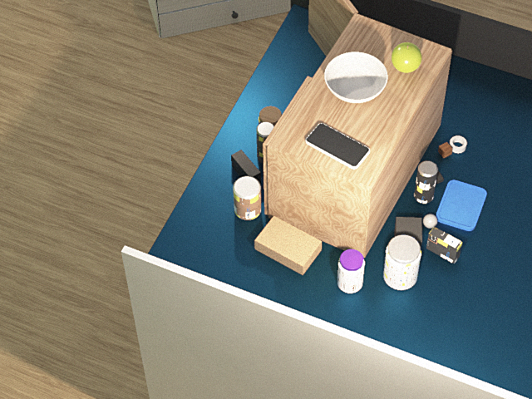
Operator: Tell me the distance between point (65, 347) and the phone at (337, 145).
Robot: Roughly 5 feet.
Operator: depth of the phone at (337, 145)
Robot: It's roughly 11 feet from the lens.
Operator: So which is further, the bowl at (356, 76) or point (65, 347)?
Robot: The more distant is point (65, 347).
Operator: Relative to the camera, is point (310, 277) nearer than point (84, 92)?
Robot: Yes
